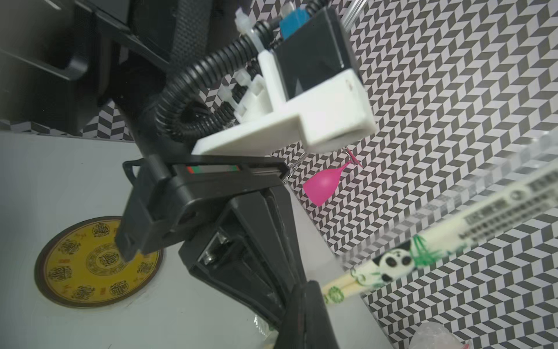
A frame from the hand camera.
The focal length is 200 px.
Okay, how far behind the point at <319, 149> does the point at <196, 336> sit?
Around 10.6 in deeper.

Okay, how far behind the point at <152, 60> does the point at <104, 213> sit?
Around 11.2 in deeper.

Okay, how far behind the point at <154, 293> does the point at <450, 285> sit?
Around 5.9 in deeper.

